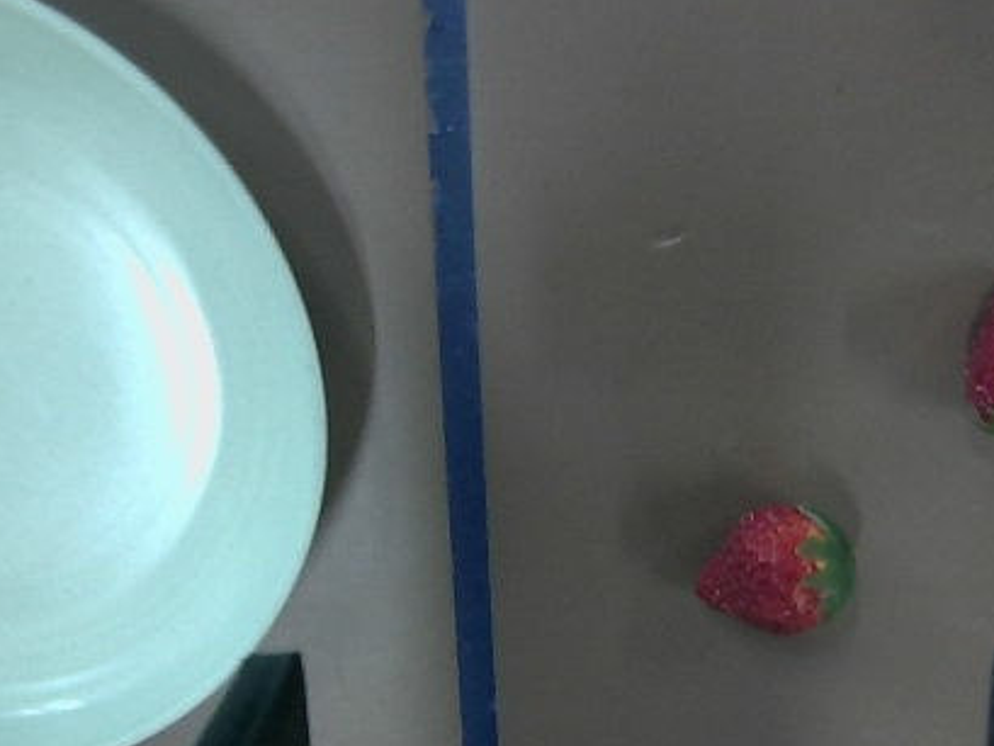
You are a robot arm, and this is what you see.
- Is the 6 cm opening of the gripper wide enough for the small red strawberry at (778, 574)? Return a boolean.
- True
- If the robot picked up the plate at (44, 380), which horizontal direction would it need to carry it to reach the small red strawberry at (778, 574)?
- Right
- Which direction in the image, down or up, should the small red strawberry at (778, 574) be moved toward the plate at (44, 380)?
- Up
